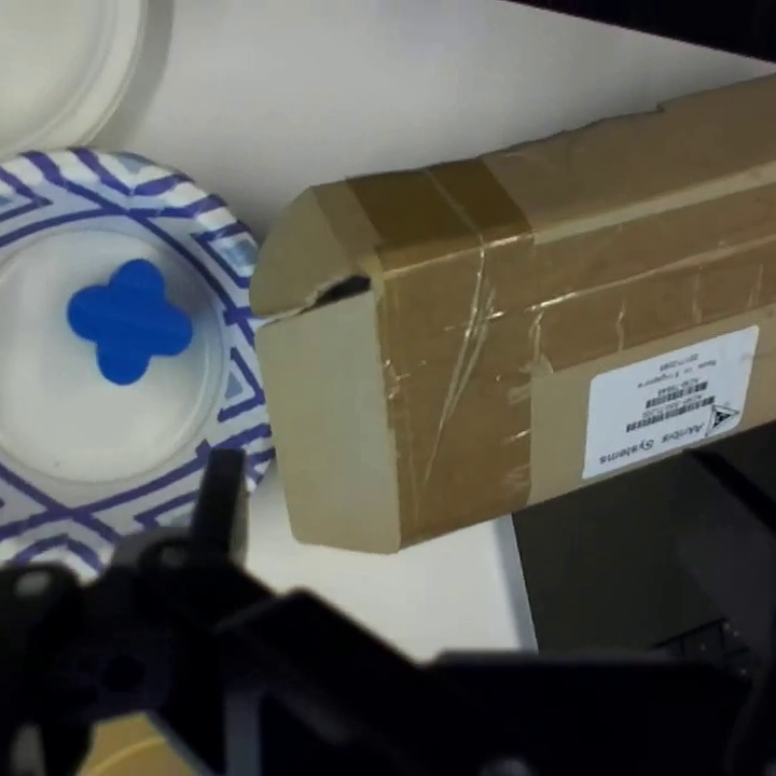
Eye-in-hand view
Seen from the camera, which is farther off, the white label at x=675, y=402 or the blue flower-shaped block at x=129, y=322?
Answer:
white label
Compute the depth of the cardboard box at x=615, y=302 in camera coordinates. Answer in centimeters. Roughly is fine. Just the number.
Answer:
28
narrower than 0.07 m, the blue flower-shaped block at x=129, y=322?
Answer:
Yes.
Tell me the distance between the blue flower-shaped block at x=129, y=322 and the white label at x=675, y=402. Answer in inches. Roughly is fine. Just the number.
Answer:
9
